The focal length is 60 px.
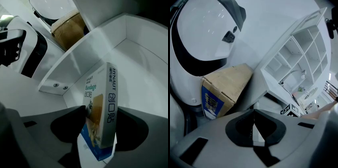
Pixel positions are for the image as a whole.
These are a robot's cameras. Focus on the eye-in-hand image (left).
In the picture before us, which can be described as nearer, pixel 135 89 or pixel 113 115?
pixel 113 115

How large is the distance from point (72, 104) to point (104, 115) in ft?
0.430

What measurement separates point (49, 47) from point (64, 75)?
568 mm

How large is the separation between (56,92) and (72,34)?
0.691ft

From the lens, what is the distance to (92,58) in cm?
15.2

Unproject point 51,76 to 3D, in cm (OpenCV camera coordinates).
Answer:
(-7.7, -1.5, 13.8)

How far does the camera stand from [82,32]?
0.186 metres

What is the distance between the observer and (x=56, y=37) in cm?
17.9

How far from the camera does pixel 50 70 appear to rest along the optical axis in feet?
0.440

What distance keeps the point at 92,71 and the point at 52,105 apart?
5.63 inches

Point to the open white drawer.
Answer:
[159,67]

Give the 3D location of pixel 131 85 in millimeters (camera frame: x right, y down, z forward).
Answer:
(105, 6, 108)

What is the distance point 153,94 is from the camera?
2.96 inches

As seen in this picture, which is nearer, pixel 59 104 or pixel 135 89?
pixel 135 89

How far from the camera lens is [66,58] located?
0.402 ft

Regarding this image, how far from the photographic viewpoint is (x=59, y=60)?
12.7 cm

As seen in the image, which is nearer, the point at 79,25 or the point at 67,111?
the point at 67,111

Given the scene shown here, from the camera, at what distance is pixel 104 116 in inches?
2.61
